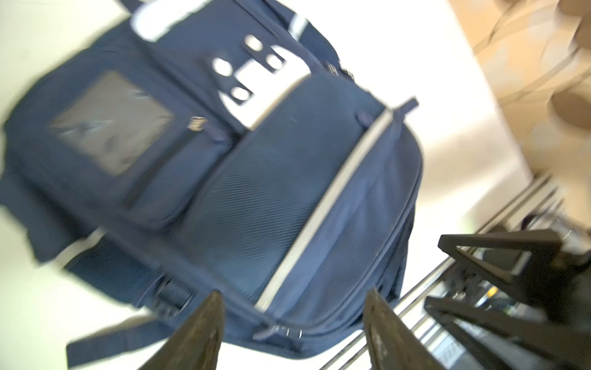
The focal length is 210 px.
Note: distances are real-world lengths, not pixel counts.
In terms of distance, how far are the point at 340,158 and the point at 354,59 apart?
25.9 centimetres

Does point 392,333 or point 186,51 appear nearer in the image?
point 392,333

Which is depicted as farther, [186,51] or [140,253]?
[186,51]

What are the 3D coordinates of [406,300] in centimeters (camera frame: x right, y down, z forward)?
(18.1, 17.7, 33.7)

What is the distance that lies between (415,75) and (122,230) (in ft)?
1.712

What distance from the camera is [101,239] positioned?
189mm

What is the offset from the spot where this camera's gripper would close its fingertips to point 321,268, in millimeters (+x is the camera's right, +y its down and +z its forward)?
(24, 21, 95)

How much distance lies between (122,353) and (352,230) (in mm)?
280

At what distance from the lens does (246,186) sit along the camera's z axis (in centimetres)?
19.5

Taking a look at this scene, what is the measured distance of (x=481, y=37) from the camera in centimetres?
49.9

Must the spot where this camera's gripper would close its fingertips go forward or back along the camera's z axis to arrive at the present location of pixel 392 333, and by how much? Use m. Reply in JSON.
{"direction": "back", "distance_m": 0.027}

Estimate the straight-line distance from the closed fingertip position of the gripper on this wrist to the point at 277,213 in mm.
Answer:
104

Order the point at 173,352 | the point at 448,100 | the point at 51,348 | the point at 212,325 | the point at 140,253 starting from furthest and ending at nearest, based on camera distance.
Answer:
the point at 448,100 > the point at 51,348 > the point at 140,253 > the point at 212,325 > the point at 173,352

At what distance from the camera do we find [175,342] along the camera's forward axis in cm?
6.4

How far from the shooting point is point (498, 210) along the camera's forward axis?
428 millimetres

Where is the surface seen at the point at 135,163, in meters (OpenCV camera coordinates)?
(-0.144, -0.017, 0.185)

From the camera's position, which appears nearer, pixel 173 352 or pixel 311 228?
pixel 173 352

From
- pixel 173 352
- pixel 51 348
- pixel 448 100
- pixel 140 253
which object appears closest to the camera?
pixel 173 352

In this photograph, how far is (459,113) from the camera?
17.30 inches

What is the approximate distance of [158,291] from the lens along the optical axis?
191mm

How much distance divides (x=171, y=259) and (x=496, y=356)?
0.797 feet

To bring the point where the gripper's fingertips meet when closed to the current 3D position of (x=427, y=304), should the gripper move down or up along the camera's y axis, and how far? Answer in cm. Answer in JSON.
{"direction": "down", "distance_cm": 4.0}

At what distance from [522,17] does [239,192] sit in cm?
67.6

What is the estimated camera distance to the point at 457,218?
39.3 centimetres

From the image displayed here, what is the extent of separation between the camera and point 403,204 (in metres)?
0.215

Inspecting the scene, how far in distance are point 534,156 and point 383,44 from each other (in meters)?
0.457

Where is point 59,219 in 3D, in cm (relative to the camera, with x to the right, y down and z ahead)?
(-21.3, 3.0, 18.6)
